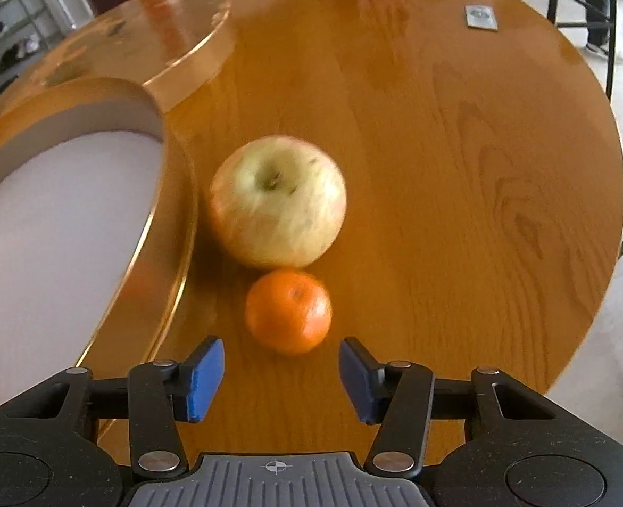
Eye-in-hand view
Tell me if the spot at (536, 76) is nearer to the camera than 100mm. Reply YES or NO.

NO

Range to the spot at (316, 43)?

about 41.0cm

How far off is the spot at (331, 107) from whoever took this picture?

about 33.7cm

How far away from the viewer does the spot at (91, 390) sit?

about 7.8cm

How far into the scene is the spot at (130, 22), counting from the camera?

about 47.0cm

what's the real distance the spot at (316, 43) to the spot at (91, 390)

about 43.3cm

